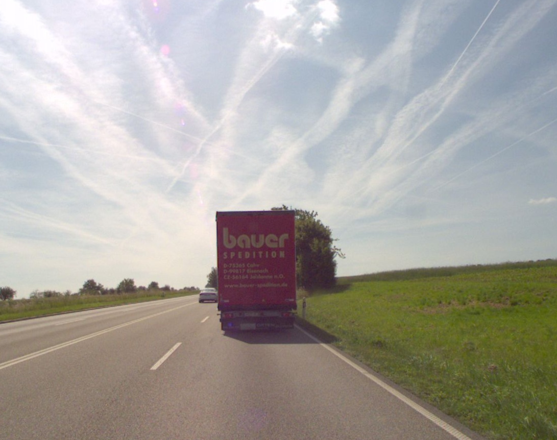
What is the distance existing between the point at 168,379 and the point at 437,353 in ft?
18.9

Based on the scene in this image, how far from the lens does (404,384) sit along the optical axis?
750cm

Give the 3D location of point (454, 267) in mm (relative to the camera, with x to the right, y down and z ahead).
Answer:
(22237, 6220, 66624)

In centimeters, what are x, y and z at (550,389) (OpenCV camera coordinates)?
(377, 237, 724)

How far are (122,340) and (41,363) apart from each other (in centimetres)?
442

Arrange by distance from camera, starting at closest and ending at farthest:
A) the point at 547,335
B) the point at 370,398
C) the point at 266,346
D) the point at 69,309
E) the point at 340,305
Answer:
the point at 370,398 < the point at 266,346 < the point at 547,335 < the point at 340,305 < the point at 69,309

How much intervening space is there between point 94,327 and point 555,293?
22.5 metres

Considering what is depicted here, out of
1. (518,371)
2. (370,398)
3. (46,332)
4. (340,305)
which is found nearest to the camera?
(370,398)

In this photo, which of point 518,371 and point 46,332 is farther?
point 46,332

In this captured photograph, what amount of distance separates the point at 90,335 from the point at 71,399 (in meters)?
9.60

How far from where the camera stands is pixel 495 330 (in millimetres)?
15011

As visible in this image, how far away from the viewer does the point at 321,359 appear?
32.6 ft

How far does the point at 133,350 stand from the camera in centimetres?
1134

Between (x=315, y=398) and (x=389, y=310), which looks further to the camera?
(x=389, y=310)

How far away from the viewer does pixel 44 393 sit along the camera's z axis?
6.59 m

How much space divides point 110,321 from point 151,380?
51.9 ft

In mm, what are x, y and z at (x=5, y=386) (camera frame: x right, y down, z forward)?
(-4324, 2579, 7133)

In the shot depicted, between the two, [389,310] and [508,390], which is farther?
[389,310]

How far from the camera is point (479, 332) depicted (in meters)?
15.1

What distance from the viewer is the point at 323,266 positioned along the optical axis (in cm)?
4428

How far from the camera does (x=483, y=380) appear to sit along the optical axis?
25.4 feet

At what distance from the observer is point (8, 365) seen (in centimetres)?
906

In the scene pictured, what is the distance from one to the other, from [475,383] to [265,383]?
2.97 m
